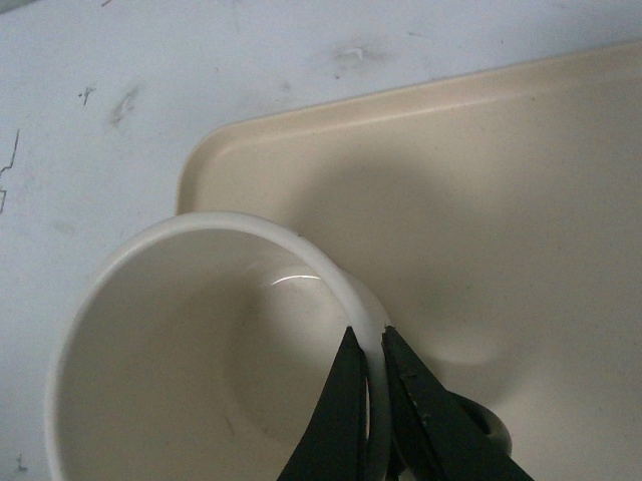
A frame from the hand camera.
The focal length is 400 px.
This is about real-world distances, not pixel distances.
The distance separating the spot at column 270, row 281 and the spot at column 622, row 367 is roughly 5.2 in.
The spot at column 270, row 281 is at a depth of 6.6 in.
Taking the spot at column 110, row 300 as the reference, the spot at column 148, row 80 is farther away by 6.1 in.
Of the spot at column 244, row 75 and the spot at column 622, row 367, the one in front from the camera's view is the spot at column 622, row 367.
